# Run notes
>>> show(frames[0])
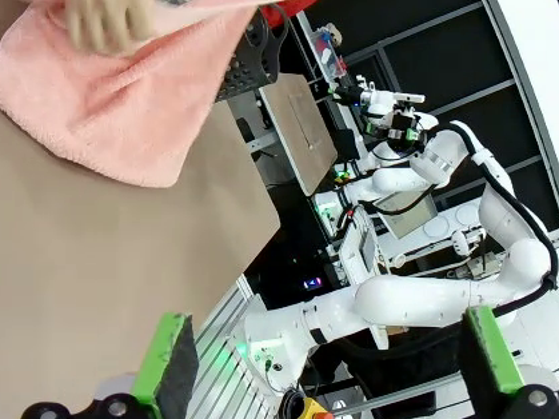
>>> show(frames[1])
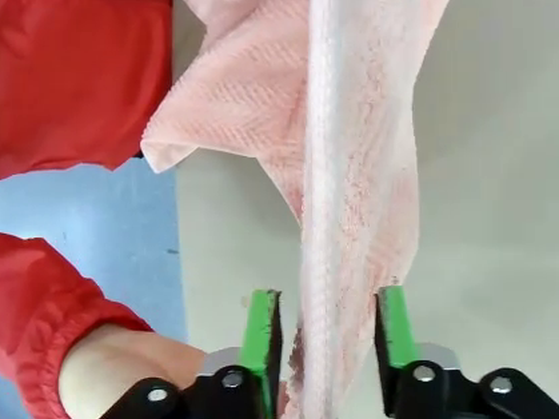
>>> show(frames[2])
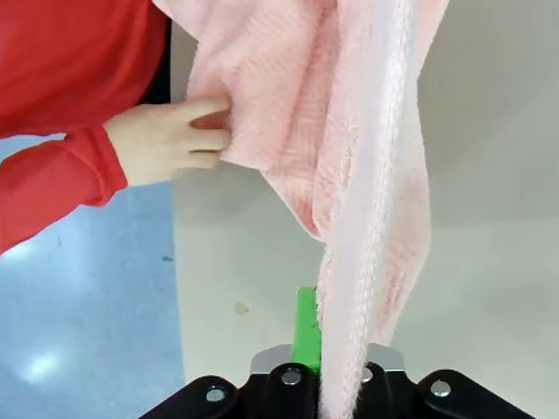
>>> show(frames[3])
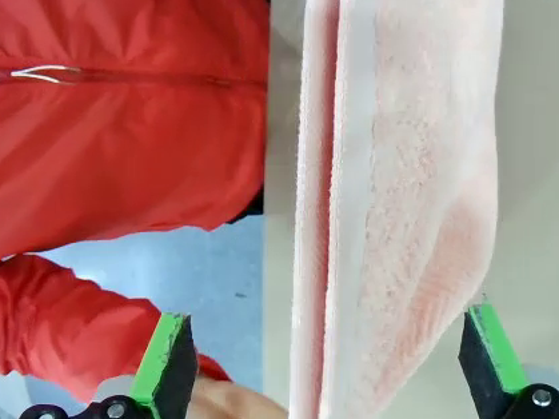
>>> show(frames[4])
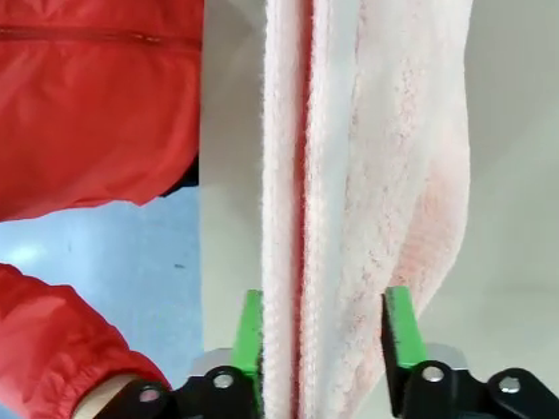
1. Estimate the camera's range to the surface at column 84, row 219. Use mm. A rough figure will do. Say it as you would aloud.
two thousand twelve millimetres
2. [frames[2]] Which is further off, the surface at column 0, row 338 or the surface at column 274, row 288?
the surface at column 0, row 338
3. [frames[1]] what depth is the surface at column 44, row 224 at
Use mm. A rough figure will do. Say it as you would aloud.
two thousand one hundred thirty-one millimetres
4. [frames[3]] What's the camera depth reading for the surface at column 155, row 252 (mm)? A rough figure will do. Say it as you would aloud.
two thousand one hundred twenty-five millimetres
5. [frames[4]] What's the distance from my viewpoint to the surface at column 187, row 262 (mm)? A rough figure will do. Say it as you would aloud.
one thousand eight hundred nine millimetres
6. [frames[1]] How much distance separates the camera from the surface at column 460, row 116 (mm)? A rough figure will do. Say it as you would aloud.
four hundred fifty-seven millimetres
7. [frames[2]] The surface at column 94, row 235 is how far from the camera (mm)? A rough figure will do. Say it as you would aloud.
one thousand nine hundred sixty-six millimetres
